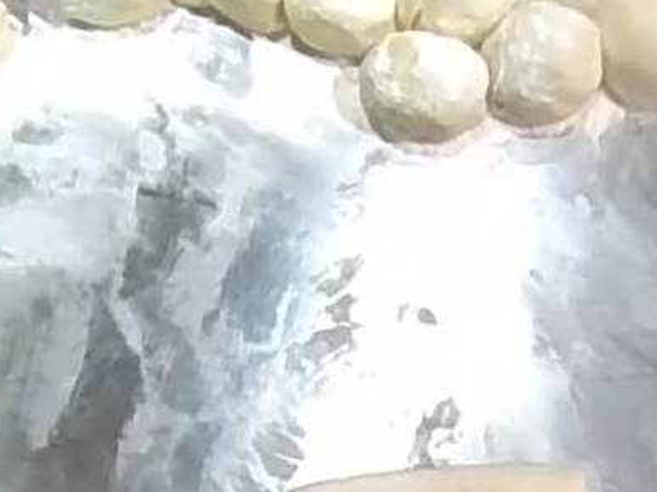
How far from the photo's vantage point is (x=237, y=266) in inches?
22.39

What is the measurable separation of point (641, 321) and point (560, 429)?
0.207 feet

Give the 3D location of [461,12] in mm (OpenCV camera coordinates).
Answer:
(60, -107, 548)

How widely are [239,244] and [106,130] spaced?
0.289ft

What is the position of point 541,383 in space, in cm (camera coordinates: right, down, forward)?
(9.6, 6.2, 54.4)

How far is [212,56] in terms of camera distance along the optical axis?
23.55 inches

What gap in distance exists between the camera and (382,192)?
1.875 feet

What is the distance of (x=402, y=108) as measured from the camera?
0.542 m

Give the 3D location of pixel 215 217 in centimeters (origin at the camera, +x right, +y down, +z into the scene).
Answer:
(-5.3, -1.4, 57.5)

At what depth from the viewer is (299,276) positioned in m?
0.565

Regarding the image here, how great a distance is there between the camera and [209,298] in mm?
566

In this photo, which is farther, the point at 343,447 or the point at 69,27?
the point at 69,27

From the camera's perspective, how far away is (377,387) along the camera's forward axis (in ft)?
1.802

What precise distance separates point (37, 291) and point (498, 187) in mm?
221

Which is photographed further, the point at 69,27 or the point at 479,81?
the point at 69,27

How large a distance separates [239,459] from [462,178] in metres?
0.165

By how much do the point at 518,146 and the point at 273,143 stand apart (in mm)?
117

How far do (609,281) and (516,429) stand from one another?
0.270 feet

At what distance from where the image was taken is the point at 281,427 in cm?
54.7

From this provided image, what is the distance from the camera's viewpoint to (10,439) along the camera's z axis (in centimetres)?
55.8
